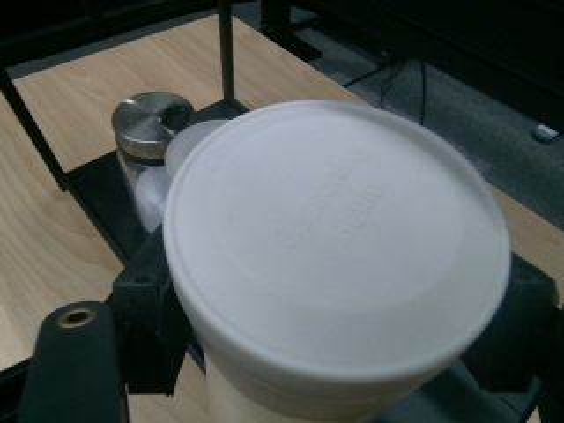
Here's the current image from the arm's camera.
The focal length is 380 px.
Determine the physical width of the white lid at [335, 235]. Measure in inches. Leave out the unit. 2.5
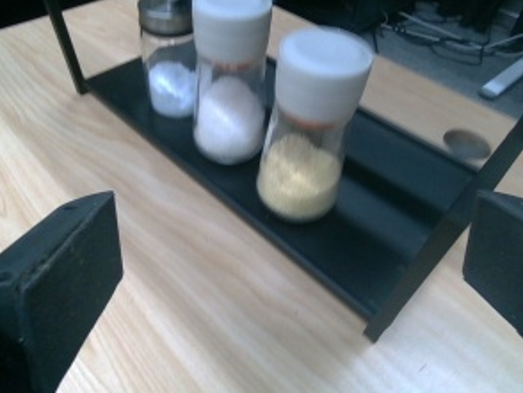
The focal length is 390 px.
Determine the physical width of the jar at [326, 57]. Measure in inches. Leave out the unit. 1.9
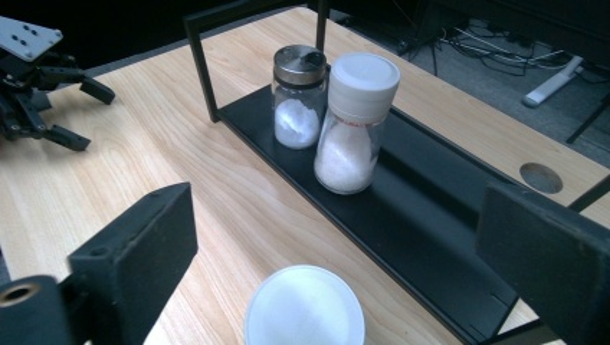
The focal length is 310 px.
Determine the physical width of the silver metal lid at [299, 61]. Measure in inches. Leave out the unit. 1.9
